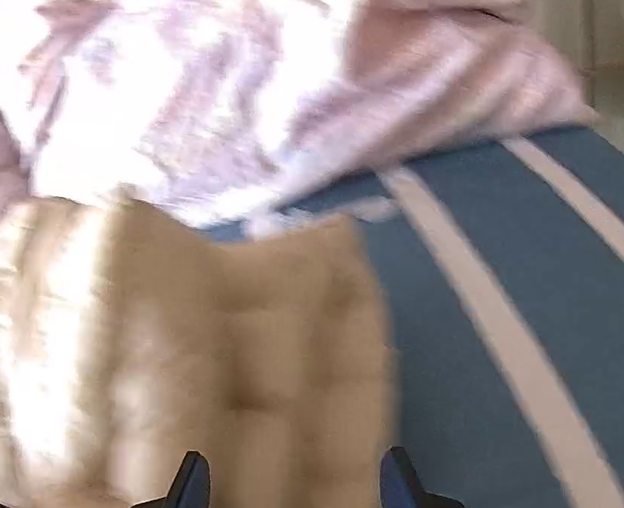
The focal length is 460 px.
Any idea how far pixel 237,68 is from pixel 206,152?
a) 5 centimeters b) 8 centimeters
-> b
distance from camera to pixel 364,152?
a) 40 centimeters b) 20 centimeters
-> a
camera to pixel 544,77 distance pls
a) 84 centimeters b) 39 centimeters
-> b
distance camera pixel 450,227
a) 36 centimeters b) 10 centimeters c) 5 centimeters d) 19 centimeters
-> a
Less than 80 centimeters between the lens and pixel 237,68?
a) No b) Yes
-> b
Give me the depth of pixel 113,49.
a) 34 centimeters b) 63 centimeters
-> a
Camera-to-pixel 206,152 range?
a) 40 centimeters b) 9 centimeters c) 24 centimeters d) 15 centimeters
-> a
